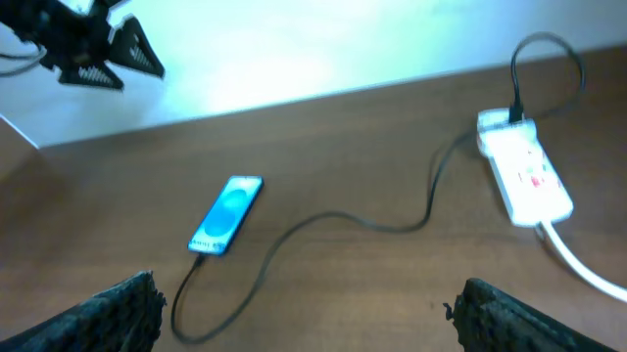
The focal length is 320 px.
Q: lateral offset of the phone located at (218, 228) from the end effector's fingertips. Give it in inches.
left by 5.9in

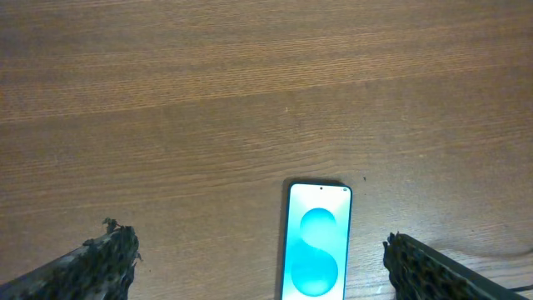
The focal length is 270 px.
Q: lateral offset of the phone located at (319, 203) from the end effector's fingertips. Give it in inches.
right by 2.4in

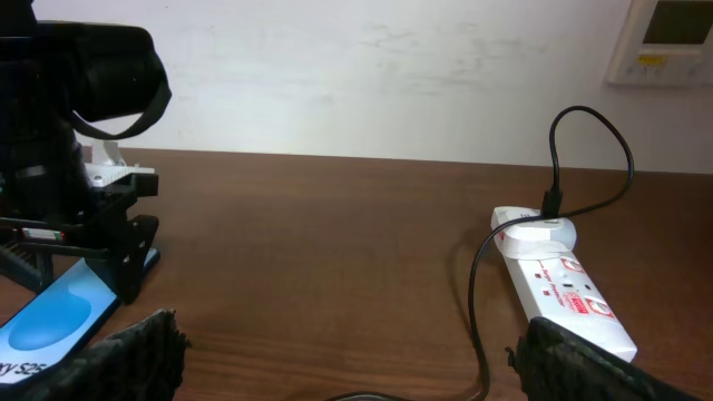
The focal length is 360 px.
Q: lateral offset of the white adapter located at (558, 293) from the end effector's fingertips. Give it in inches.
right by 6.9in

